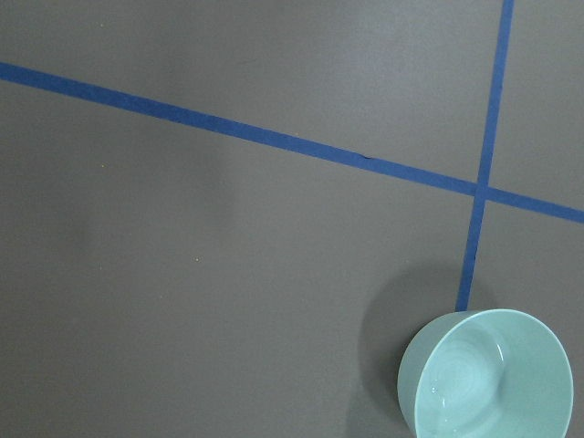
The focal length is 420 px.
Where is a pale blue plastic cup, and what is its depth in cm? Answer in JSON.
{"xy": [485, 373], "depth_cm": 31.8}
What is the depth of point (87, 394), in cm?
26.1
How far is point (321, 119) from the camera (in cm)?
29.4
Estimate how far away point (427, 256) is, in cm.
31.2
